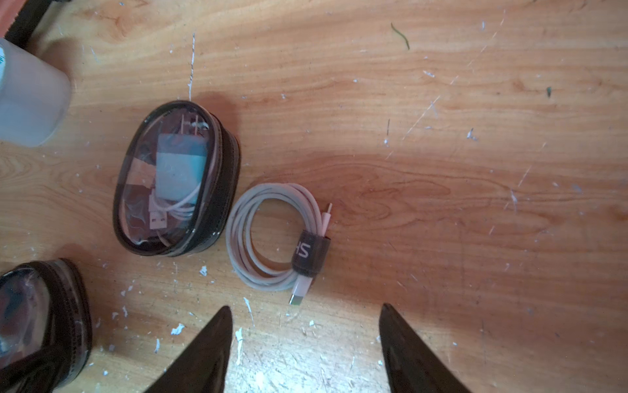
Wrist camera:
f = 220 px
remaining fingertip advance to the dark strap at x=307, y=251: 4.3 cm
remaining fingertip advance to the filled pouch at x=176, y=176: 8.3 cm
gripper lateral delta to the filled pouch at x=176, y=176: left 9.5 cm
